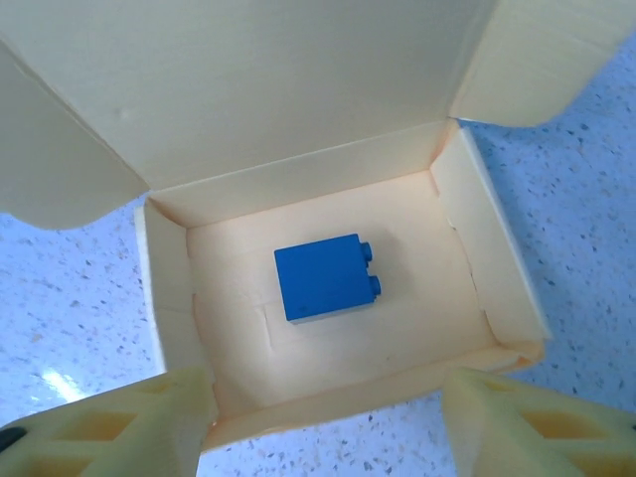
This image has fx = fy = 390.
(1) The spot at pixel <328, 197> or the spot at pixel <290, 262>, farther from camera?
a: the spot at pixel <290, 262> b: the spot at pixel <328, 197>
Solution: b: the spot at pixel <328, 197>
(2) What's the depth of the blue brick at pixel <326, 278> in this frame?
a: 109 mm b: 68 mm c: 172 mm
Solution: c: 172 mm
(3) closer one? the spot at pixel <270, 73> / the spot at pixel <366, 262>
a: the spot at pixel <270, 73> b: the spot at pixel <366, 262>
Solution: a: the spot at pixel <270, 73>
